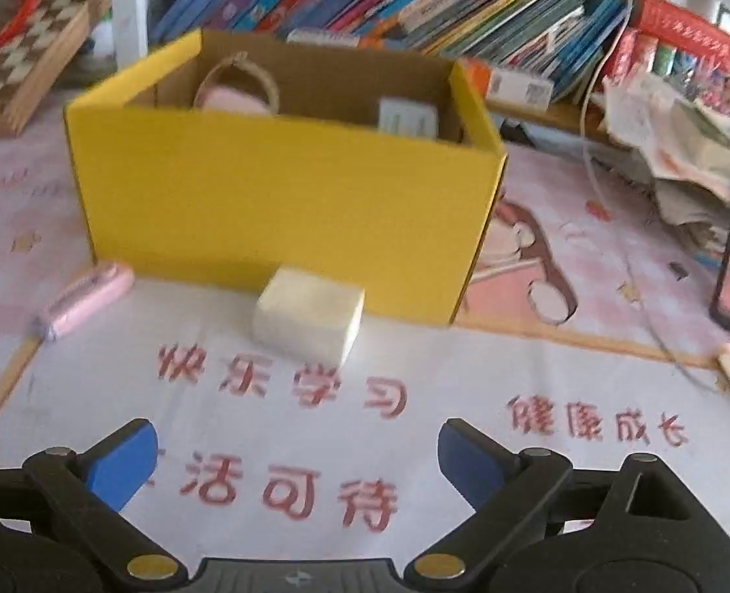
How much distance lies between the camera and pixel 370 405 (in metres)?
0.247

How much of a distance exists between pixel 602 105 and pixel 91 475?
0.599 meters

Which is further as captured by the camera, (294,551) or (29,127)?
(29,127)

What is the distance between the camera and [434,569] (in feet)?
0.181

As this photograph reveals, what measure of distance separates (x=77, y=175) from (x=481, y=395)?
10.37 inches

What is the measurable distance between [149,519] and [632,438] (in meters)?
0.266

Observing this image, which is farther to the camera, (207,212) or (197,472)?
(207,212)

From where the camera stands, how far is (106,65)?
1.919 feet

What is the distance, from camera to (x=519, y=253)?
37.6cm

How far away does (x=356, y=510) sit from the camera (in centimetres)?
20.3

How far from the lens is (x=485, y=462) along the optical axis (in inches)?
4.14

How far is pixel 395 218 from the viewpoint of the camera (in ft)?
0.819

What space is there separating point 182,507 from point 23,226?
10.64 inches

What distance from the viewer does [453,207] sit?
0.797 feet

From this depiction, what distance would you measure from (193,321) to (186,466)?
0.094 m

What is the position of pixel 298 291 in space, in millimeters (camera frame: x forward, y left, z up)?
(262, 36, 3)

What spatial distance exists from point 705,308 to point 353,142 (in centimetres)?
36.5

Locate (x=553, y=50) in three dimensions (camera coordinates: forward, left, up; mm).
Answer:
(560, -262, 324)

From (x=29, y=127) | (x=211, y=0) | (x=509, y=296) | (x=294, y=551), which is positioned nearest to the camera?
(x=294, y=551)

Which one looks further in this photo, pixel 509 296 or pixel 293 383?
pixel 509 296

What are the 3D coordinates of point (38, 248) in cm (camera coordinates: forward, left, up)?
(29.7, 23.6, 3.7)

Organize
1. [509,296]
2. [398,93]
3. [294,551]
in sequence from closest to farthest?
[294,551]
[509,296]
[398,93]

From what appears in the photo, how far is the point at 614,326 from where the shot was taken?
328 millimetres
